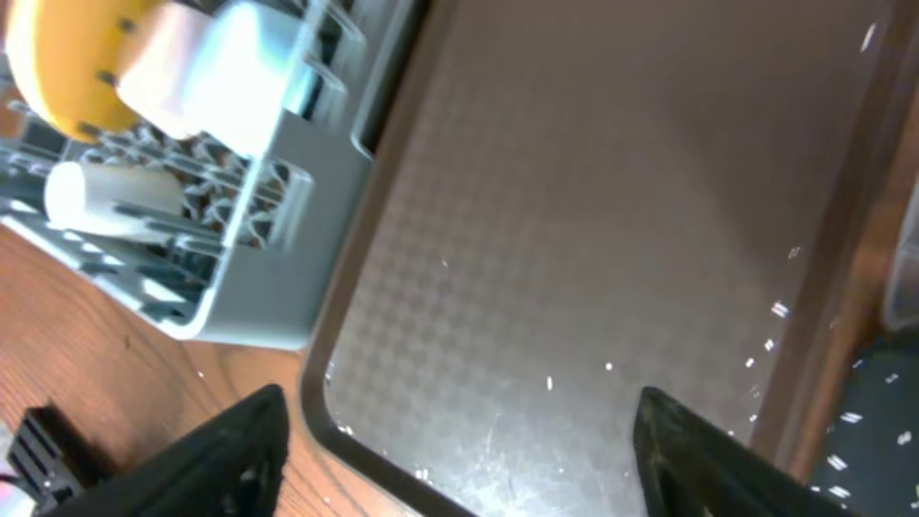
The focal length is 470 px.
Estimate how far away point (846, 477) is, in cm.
21.9
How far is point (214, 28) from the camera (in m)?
0.35
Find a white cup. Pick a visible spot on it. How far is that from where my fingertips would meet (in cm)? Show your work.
Where the fingertips would meet: at (454, 427), depth ≈ 9.5 cm
White cup: at (88, 187), depth ≈ 38.9 cm
Forward = object depth - fingertip depth = 38.9 - 9.5 = 29.4 cm
Right of the fingertips ≈ -30.9 cm
Down from the fingertips ≈ -9.3 cm
Distance = √(forward² + right² + down²) = √(29.4² + (-30.9)² + (-9.3)²) = 43.7 cm
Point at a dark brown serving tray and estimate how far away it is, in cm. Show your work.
Pixel: (633, 171)
Edge pixels: (379, 162), (835, 314)
Apparent size = √((835 - 379)² + (314 - 162)²) = 481 px
True size ≈ 30.3 cm
Distance = focal length × true size / apparent size = 470 × 30.3 / 481 = 29.6 cm
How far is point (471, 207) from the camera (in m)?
0.33
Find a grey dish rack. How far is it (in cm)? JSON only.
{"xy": [227, 286], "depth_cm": 30.0}
